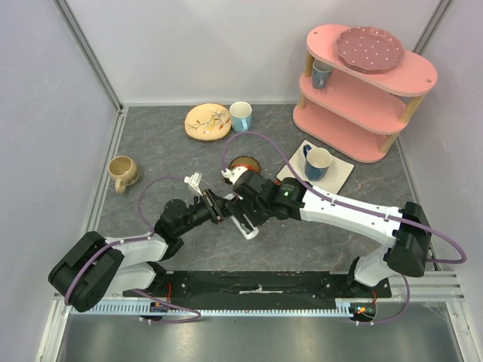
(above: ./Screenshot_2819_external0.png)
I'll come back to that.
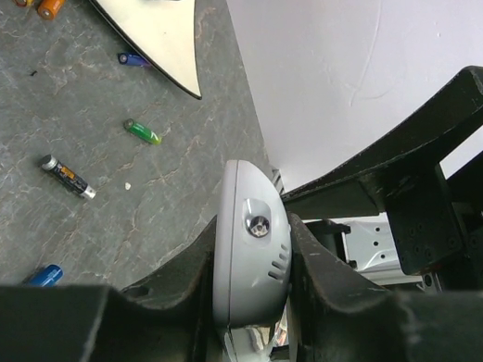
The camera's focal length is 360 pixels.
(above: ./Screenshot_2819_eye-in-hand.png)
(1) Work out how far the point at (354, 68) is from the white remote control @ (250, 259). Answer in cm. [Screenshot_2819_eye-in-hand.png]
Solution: 69.2 cm
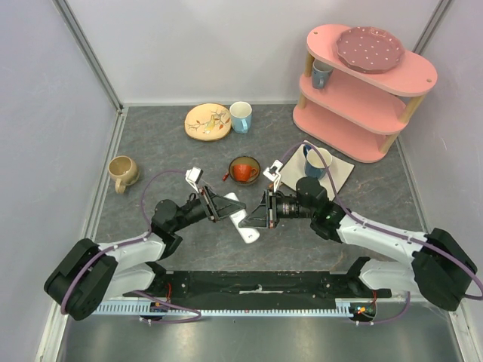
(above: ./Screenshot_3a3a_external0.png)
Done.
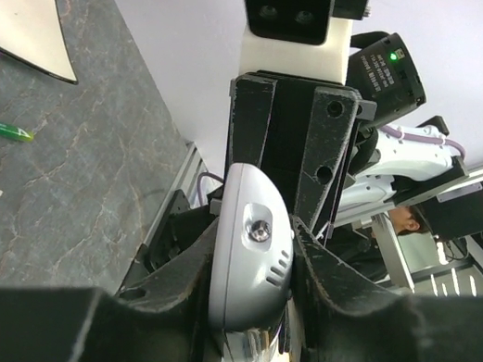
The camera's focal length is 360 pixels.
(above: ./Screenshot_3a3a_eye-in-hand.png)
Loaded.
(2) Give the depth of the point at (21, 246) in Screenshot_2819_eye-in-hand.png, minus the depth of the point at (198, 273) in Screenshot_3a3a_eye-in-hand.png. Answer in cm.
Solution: 12.6 cm
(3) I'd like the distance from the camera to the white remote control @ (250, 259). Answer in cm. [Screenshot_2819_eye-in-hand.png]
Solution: 8.5 cm
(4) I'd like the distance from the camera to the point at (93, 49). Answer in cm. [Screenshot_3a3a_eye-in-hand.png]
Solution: 51.8 cm
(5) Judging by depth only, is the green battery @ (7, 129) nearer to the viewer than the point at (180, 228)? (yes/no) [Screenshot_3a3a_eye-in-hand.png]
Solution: yes
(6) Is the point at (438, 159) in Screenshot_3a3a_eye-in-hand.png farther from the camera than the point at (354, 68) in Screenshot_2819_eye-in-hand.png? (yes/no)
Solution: no
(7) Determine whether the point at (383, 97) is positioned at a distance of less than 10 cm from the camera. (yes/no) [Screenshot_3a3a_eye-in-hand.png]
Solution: no
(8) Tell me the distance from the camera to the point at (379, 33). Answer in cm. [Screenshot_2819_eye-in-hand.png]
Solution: 66.5 cm
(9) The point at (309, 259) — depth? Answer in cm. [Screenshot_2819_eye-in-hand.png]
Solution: 9.7 cm
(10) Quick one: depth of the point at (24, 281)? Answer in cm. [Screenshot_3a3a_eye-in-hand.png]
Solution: 28.7 cm
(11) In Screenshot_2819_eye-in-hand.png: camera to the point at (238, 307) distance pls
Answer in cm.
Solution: 8.3 cm
